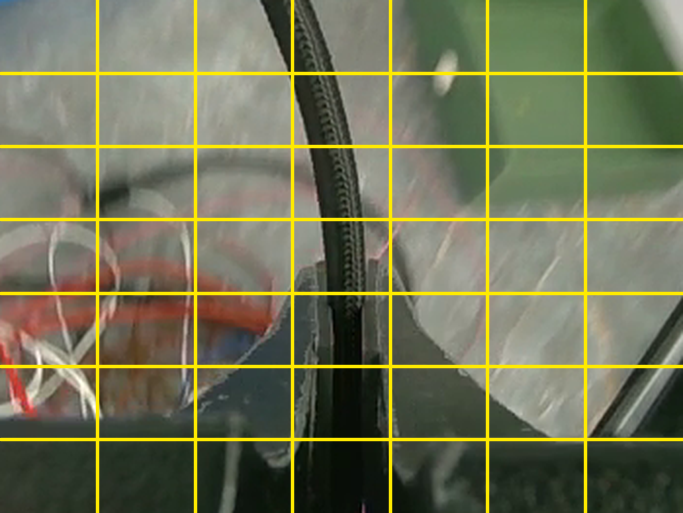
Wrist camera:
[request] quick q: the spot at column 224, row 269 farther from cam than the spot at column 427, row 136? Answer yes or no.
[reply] no
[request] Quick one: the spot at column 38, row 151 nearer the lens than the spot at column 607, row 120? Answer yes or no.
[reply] yes
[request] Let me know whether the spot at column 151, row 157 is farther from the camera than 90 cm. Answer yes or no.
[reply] no
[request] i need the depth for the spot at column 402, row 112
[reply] roughly 55.1 cm
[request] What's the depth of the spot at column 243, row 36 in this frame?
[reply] roughly 53.5 cm
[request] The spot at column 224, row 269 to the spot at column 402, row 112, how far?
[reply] roughly 18.3 cm
